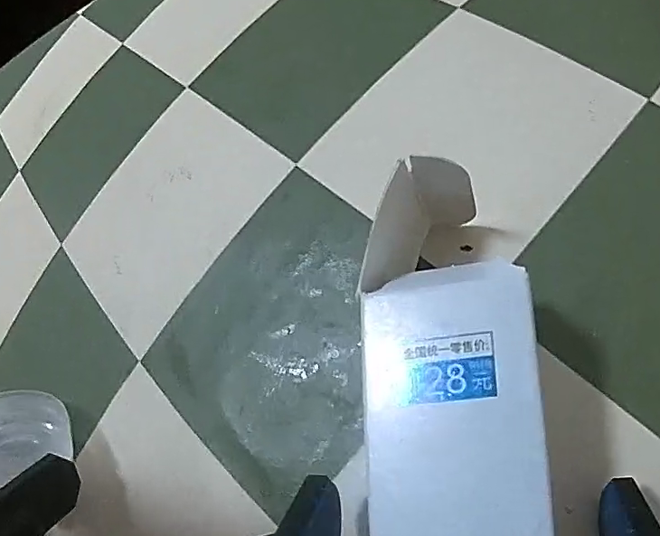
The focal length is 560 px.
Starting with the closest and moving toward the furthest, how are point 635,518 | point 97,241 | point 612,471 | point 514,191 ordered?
point 635,518 → point 612,471 → point 514,191 → point 97,241

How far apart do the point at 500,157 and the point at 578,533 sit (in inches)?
3.98

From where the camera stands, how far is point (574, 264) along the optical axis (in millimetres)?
130

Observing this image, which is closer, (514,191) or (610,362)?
(610,362)

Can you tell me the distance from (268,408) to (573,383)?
0.08m

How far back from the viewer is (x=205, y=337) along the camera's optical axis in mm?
165

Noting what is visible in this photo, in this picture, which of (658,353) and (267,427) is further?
(267,427)

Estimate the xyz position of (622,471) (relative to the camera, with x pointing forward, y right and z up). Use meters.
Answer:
(0.108, 0.065, -0.046)

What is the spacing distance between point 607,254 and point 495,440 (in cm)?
6.4

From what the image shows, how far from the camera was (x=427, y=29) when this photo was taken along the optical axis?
178 millimetres

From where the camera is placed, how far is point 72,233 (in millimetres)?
212

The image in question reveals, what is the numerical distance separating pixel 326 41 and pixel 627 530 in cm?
18.0

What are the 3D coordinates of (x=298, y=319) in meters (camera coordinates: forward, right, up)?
(0.154, -0.009, -0.014)

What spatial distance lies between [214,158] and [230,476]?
0.345ft

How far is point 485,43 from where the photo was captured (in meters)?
0.17

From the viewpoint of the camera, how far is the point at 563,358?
123mm

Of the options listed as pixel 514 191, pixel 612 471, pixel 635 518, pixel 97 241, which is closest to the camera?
pixel 635 518

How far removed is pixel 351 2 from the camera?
19.7cm

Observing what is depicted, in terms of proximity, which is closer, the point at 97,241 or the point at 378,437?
the point at 378,437

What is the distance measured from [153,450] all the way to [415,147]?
11.9 cm

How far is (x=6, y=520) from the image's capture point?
12.2cm

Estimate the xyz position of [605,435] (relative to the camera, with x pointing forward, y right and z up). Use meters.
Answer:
(0.113, 0.062, -0.038)

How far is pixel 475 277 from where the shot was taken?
10.5 centimetres
